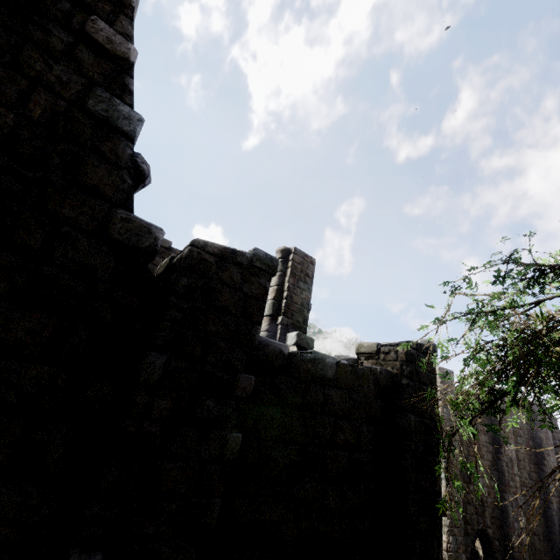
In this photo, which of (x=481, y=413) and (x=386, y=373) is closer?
(x=481, y=413)

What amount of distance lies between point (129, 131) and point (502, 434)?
79.9 feet

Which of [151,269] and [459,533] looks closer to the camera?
[151,269]

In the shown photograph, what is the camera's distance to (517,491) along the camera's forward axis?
55.0 feet

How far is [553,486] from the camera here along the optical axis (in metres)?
18.1

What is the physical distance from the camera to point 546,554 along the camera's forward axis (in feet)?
54.6

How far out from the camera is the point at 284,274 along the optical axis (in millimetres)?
11195

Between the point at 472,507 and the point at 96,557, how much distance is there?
20.9 meters

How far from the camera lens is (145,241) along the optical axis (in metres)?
3.54

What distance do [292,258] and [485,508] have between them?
60.5ft

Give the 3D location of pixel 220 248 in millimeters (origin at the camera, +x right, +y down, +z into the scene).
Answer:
(-798, -420, 3785)

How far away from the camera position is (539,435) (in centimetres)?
1916

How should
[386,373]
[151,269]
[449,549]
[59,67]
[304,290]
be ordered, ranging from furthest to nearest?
1. [449,549]
2. [151,269]
3. [304,290]
4. [386,373]
5. [59,67]

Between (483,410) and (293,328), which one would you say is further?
(293,328)

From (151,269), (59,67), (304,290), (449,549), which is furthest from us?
(449,549)

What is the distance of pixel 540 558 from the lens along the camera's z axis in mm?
16297

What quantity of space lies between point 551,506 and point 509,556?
200 inches

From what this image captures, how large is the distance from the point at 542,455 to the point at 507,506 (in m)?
5.24

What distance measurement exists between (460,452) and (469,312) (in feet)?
64.8

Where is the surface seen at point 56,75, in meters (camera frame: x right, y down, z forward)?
(-2.66, -2.43, 3.33)

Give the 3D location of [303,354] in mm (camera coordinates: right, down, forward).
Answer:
(417, 1345, 5035)

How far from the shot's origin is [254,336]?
3.81 meters

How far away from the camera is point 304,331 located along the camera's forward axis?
422 inches
